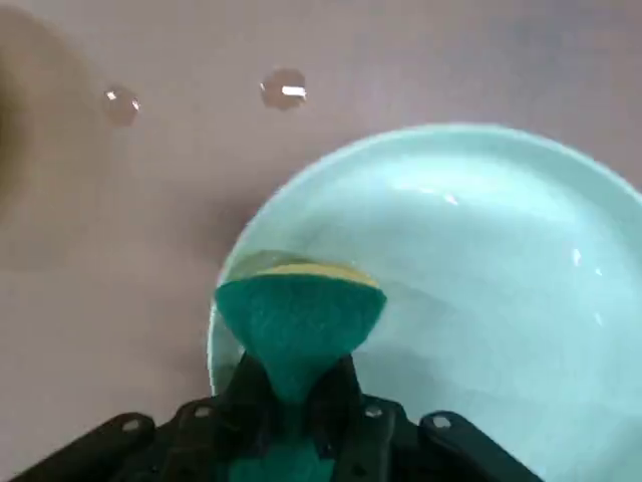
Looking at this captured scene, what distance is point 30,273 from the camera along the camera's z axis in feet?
0.612

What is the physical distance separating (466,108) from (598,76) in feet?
0.151

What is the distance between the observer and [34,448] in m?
0.204

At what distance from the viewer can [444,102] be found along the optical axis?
14.7cm

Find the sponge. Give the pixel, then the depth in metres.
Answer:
[299, 316], 0.125 metres

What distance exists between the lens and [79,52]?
0.164 meters

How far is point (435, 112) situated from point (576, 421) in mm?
136

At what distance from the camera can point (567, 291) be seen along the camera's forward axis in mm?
150

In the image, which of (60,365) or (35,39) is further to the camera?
(60,365)

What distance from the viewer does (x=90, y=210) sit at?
0.176 m

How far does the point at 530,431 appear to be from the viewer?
16.1 centimetres

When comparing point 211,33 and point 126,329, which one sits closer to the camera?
point 211,33

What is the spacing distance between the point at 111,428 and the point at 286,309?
56 mm

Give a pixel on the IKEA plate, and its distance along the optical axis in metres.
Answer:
(482, 302), 0.156 metres

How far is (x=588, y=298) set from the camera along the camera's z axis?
149 millimetres

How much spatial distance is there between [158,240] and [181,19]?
0.304 feet

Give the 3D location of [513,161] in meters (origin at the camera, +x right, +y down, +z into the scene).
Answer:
(0.068, -0.030, 0.138)

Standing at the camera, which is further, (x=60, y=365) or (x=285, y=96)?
(x=60, y=365)

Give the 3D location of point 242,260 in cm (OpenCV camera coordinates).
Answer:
(-3.2, 0.6, 15.2)
